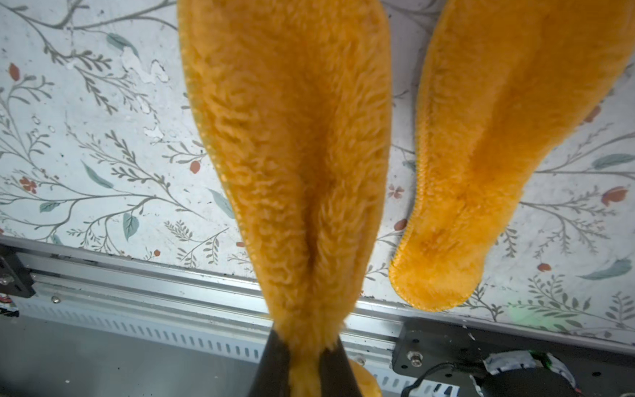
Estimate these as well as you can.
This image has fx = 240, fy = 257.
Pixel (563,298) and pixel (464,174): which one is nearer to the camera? pixel (464,174)
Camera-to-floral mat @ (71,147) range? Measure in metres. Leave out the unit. 0.178
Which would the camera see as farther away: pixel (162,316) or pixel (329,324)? pixel (162,316)
